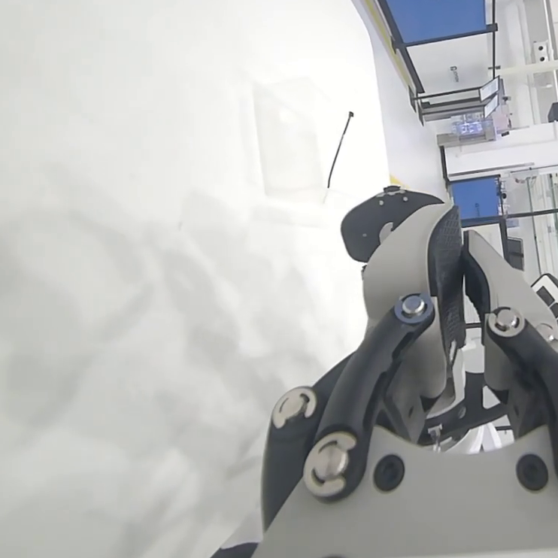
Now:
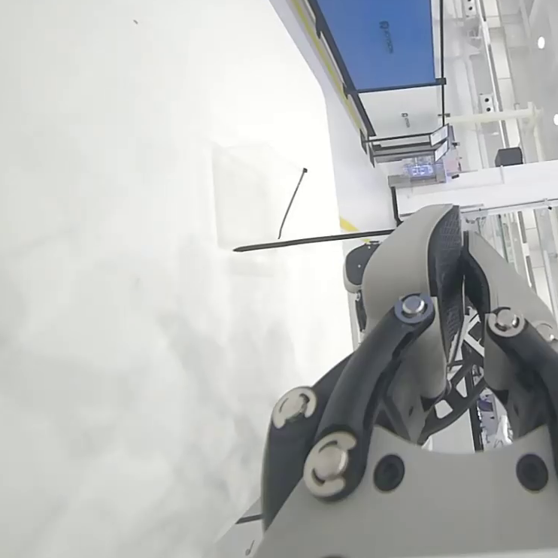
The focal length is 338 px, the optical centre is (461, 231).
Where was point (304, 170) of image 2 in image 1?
[350, 114]
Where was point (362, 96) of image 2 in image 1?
[410, 50]
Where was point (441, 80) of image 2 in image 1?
[492, 26]
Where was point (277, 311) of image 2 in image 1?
[328, 265]
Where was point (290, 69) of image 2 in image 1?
[332, 3]
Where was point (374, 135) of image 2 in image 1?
[423, 92]
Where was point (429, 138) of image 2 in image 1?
[478, 93]
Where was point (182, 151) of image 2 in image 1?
[214, 84]
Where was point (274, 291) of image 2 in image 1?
[323, 244]
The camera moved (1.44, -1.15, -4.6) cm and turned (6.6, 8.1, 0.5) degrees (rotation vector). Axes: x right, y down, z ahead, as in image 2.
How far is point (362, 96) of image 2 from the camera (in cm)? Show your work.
Match in image 1: (410, 50)
Lens distortion: small
With the camera's turn undone = (410, 50) rotated by (-6.6, -8.1, -0.5) degrees = (362, 93)
Shift in y = 93 - 96 = -3 px, too small to triangulate
Depth ~ 316.8 cm
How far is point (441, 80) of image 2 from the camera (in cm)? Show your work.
Match in image 1: (492, 26)
Lens distortion: small
With the camera's turn undone = (492, 26) rotated by (-6.6, -8.1, -0.5) degrees = (442, 76)
Shift in y = 76 - 80 = -4 px, too small to triangulate
Depth ~ 311.9 cm
